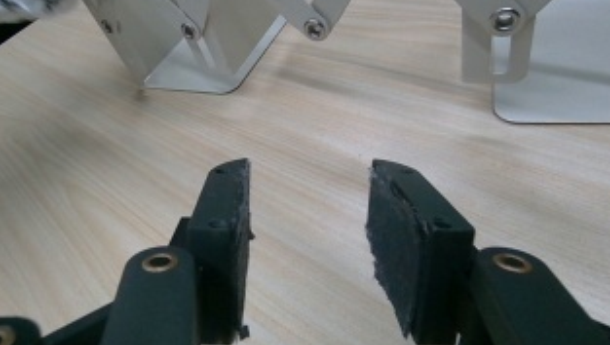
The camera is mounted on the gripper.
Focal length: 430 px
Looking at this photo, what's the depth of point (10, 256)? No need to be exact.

roughly 22 cm

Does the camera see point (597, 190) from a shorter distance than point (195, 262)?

nope

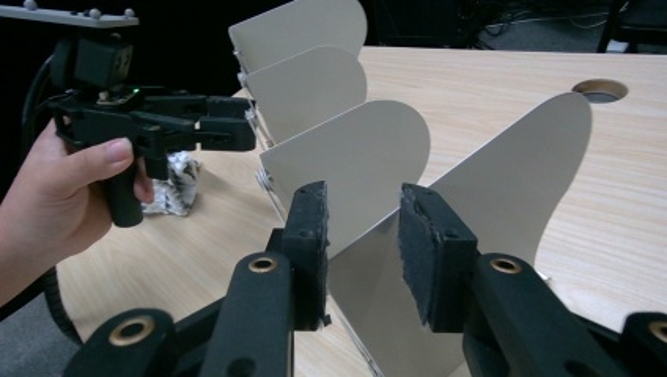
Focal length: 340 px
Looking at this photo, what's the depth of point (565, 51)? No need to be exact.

roughly 152 cm

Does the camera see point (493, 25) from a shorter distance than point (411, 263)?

nope

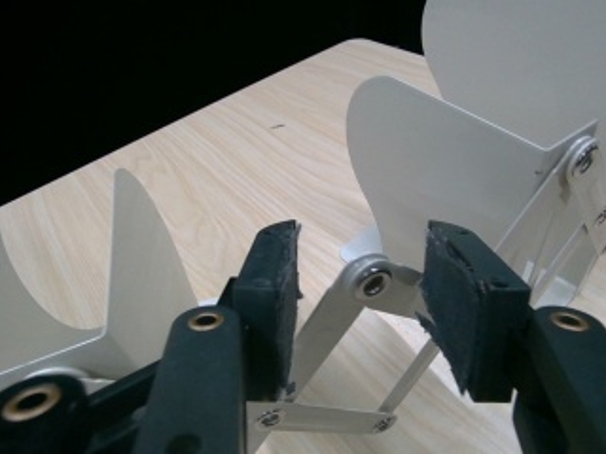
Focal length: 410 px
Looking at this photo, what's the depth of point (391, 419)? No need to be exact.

roughly 16 cm

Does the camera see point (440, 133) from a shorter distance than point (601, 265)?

yep

